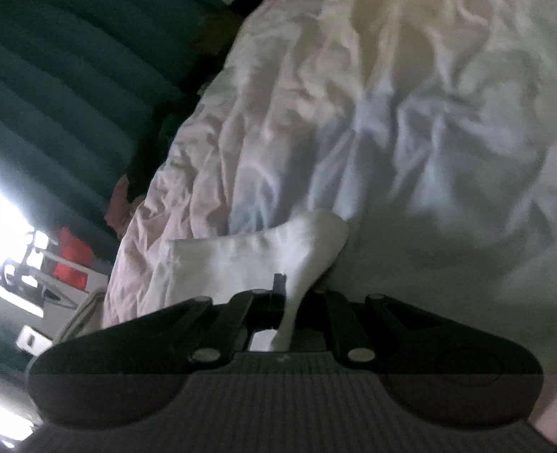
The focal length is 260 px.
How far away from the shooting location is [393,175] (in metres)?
0.145

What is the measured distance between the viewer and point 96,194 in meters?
1.135

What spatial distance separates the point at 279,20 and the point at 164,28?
1106 millimetres

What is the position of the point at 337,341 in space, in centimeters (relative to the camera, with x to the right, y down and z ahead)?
(1.5, 3.0, 6.3)

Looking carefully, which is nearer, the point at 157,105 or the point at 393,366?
the point at 393,366

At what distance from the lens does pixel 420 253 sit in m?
0.119

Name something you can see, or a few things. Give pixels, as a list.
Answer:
- teal curtain (66, 101)

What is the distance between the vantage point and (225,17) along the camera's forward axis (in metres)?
0.954

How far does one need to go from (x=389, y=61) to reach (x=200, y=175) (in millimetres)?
266

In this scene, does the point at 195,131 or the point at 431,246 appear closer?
the point at 431,246

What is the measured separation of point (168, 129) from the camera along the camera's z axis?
0.940 metres

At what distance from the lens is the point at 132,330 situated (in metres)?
0.062

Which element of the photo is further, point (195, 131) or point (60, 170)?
point (60, 170)

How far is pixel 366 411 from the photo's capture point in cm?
4.1

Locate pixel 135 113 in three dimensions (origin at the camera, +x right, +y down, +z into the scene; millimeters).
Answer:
(-730, -562, 1114)

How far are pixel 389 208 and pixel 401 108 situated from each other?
0.085 meters

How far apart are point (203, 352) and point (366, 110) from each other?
0.650 feet

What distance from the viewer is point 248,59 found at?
382mm
